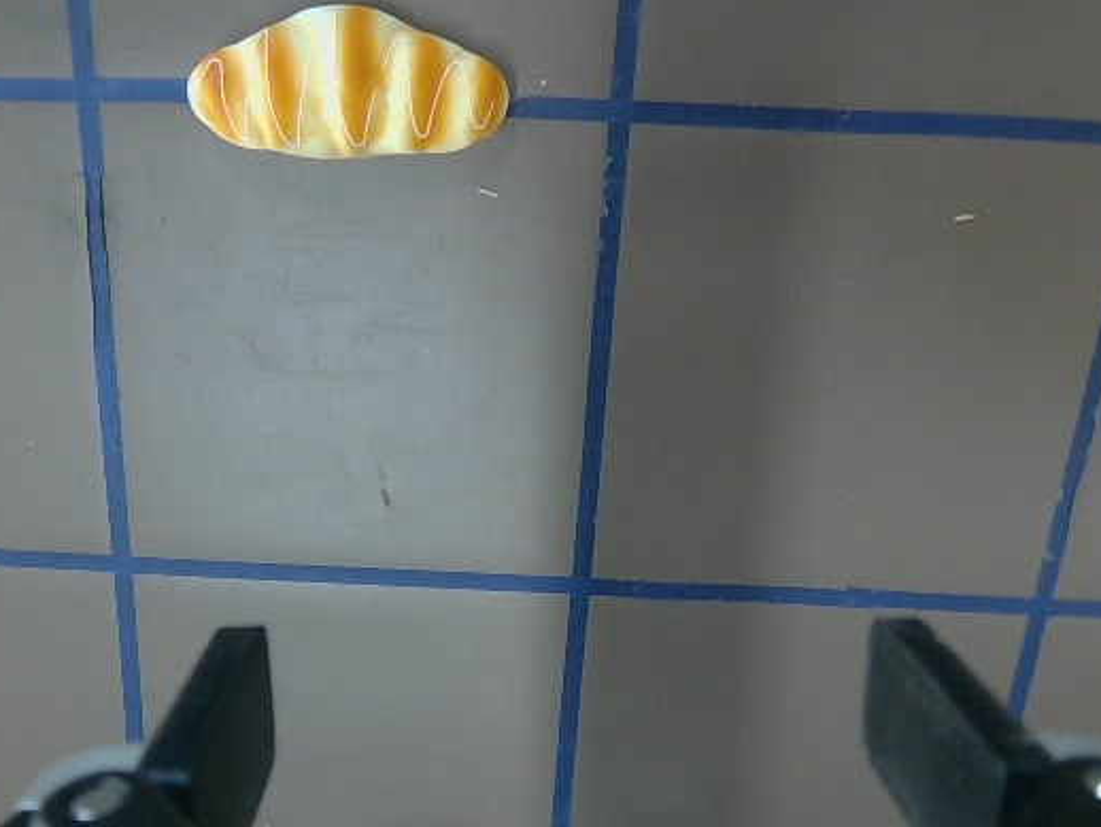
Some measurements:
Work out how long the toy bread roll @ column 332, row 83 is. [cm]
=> 13.2
